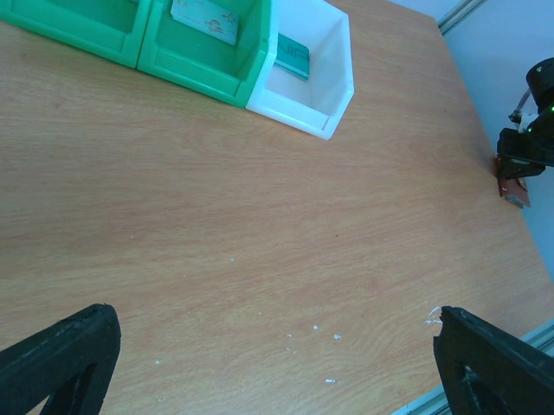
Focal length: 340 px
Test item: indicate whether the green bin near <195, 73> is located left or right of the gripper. left
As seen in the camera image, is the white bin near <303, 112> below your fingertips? no
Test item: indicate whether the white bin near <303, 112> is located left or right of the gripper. right
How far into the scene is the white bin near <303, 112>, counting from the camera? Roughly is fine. 427 mm
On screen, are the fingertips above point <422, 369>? yes
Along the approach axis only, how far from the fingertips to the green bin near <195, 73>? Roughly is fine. 325 mm
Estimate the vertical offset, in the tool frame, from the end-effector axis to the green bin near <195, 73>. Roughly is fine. 41 mm up
